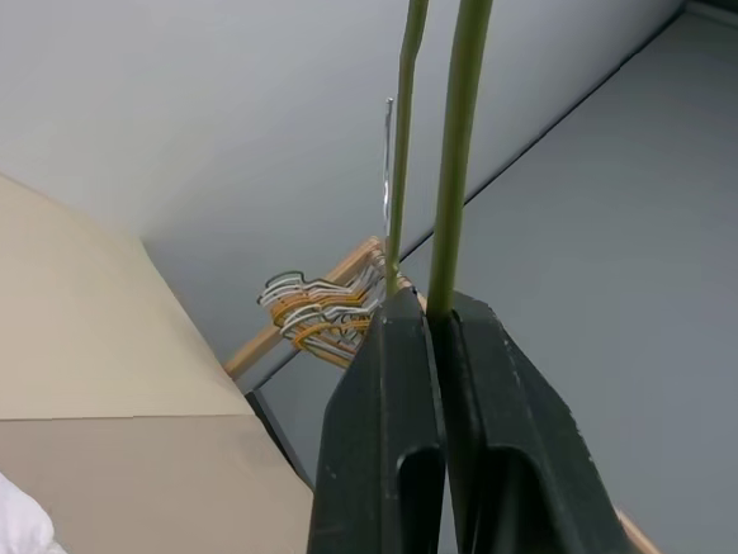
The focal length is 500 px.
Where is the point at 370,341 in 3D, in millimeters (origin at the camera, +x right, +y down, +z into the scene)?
(0, 10, 76)

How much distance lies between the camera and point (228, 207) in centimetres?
93.6

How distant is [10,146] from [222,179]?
0.32 m

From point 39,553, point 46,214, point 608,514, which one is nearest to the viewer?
point 608,514

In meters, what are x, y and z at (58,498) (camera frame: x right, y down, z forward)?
(-0.210, 0.150, 0.337)

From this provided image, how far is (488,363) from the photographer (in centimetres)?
7.0

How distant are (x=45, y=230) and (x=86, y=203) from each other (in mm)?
109

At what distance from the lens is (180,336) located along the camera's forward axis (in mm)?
743

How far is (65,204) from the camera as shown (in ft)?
2.33

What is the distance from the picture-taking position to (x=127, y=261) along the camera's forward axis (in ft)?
2.60

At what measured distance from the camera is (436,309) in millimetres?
84

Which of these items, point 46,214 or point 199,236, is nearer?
point 46,214

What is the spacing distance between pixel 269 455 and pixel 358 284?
0.980 ft

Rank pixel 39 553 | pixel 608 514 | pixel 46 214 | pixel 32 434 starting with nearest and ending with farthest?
pixel 608 514 < pixel 39 553 < pixel 32 434 < pixel 46 214

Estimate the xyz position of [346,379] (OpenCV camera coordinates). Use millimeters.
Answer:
(-3, 14, 71)

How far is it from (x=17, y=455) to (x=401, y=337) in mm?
375

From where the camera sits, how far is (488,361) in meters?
0.07

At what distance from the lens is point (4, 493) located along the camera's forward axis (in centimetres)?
28.3

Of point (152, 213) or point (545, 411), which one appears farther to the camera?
point (152, 213)

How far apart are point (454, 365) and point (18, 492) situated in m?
0.32

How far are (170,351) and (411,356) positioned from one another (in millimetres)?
664

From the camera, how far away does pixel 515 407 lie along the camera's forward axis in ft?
0.21

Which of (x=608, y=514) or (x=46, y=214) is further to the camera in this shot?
(x=46, y=214)
